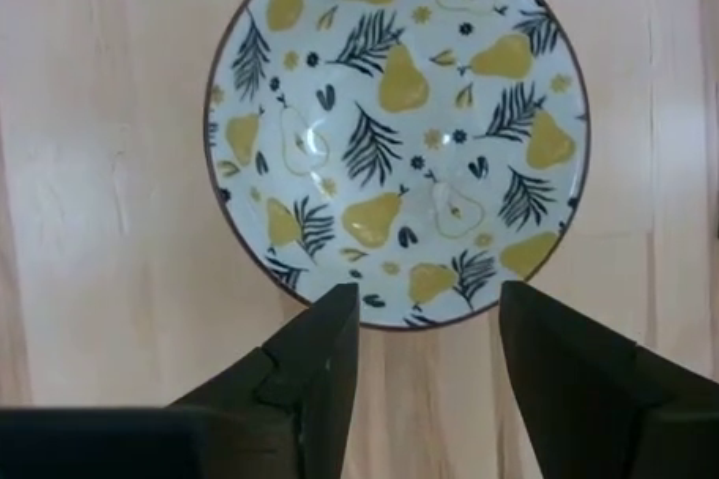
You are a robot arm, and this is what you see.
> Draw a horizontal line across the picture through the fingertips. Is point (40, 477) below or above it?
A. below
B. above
A.
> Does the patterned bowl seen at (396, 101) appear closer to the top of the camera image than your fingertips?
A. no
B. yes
B.
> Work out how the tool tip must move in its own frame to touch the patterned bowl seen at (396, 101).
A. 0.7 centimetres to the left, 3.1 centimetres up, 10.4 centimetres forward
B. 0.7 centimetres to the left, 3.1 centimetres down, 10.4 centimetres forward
A.
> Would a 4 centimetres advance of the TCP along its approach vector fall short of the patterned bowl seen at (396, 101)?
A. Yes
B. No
A.
